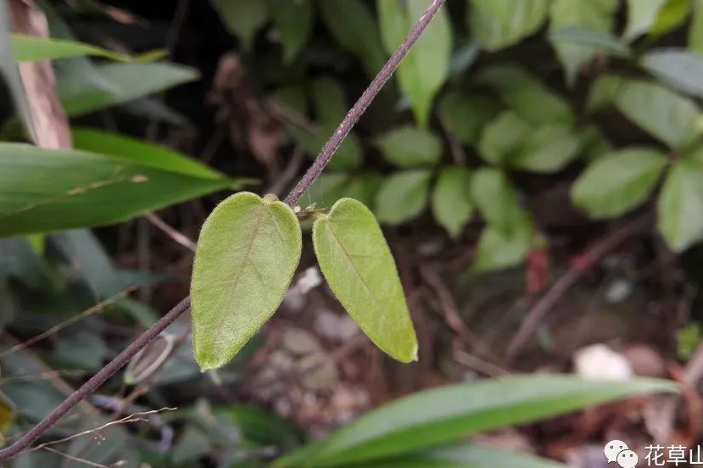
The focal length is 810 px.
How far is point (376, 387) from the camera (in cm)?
36.5
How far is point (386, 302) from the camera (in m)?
0.130
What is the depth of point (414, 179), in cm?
29.1
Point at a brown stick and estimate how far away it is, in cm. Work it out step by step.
Location: (571, 281)
Endpoints: (505, 353), (649, 216)
Apparent size = √((649 − 505)² + (353 − 216)²) = 199 px
Real size ≈ 9.0 cm
Distance = focal length × real size ÷ apparent size = 810 × 9.0 ÷ 199 = 36.6 cm
